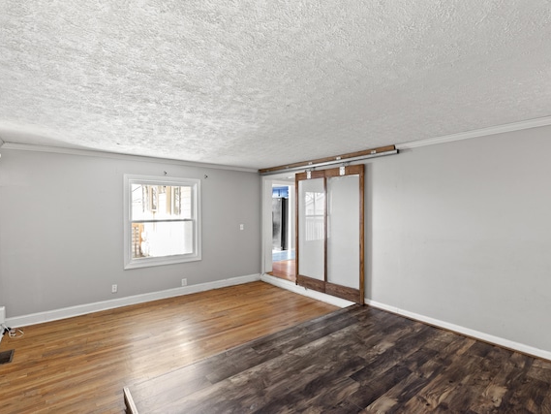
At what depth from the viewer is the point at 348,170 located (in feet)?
14.4

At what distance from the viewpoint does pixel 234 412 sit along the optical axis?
197cm

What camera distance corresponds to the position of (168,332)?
138 inches

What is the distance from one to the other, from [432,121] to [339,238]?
2264mm

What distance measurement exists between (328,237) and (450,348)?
7.32 ft

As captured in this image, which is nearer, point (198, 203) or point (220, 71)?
point (220, 71)

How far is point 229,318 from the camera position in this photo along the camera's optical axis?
12.9ft

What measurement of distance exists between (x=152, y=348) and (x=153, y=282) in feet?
5.81

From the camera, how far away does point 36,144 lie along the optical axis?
12.1 ft

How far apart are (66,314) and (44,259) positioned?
2.76 feet

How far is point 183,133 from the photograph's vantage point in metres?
3.11

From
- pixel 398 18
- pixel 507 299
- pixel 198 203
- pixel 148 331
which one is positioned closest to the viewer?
pixel 398 18

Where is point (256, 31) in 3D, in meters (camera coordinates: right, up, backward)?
(-0.09, 0.83, -1.33)

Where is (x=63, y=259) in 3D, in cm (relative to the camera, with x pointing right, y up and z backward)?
(-300, -74, -393)

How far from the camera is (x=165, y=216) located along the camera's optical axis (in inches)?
197

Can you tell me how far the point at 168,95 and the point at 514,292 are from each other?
3769 mm

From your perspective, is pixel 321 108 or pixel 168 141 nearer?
pixel 321 108

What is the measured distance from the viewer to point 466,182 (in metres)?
3.22

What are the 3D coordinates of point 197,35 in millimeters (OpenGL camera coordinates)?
(-380, 829, -1348)

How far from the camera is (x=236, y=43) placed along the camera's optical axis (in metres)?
1.42

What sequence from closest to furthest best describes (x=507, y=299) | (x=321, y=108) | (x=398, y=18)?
(x=398, y=18) → (x=321, y=108) → (x=507, y=299)

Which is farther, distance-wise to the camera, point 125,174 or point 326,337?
point 125,174

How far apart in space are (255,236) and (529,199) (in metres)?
4.45
